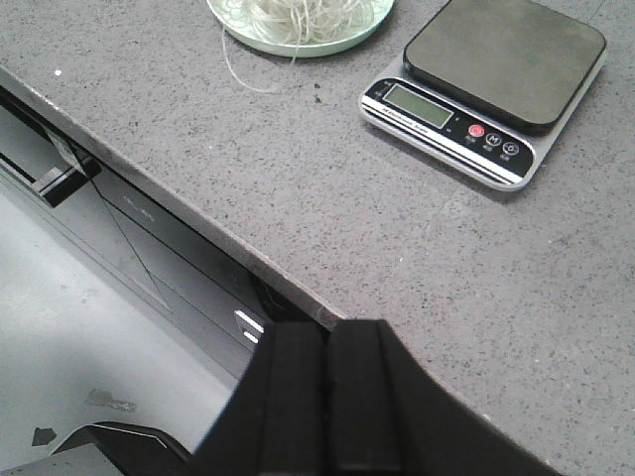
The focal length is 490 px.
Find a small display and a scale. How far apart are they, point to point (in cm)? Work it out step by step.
Small display: pixel (415, 104), depth ≈ 39.6 cm
Scale: pixel (483, 89), depth ≈ 38.7 cm
Gap across the image ≈ 5.3 cm
Depth gap = 39.6 - 38.7 = 0.9 cm
Distance = √(gap across the image² + depth gap²) = √(5.3² + 0.9²) = 5.4 cm
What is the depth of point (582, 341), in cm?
32.0
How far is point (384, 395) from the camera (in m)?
0.086
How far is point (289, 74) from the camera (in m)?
0.441
